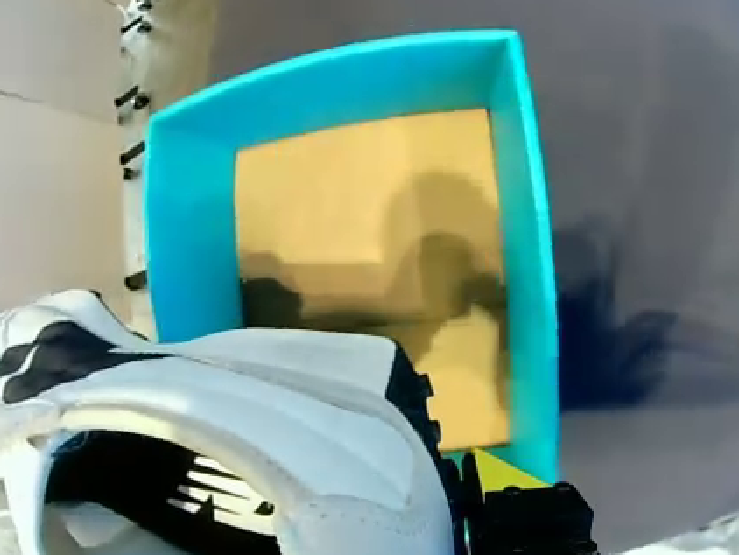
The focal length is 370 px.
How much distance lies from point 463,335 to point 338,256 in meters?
0.146

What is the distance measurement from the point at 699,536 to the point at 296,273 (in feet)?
6.389

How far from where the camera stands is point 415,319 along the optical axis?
1.180 feet

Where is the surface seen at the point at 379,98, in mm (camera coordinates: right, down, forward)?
(3, -161, 307)

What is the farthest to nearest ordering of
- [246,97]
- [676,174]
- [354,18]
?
1. [354,18]
2. [676,174]
3. [246,97]

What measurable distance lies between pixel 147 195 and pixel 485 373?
35.5cm

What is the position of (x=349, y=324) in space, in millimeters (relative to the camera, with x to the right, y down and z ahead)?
(-21, 47, 373)

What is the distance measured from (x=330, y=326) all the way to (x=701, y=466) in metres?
0.521

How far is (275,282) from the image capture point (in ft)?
1.270

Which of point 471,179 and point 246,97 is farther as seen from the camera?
point 471,179

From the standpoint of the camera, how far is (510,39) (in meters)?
0.199

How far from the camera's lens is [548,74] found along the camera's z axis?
12.58 inches

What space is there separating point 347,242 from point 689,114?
1.398 ft

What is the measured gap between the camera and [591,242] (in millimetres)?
322

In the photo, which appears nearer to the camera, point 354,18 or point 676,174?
point 676,174

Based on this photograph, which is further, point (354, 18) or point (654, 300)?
point (354, 18)

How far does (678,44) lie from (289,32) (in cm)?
48.6

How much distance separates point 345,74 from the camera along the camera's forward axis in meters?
0.255

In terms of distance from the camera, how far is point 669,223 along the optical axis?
0.300 metres

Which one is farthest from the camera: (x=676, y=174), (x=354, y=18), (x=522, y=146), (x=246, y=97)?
(x=354, y=18)

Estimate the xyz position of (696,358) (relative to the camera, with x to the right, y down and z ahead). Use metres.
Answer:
(0.373, 0.088, 0.297)

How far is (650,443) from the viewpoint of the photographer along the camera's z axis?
1.028 ft

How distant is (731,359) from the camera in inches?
11.16
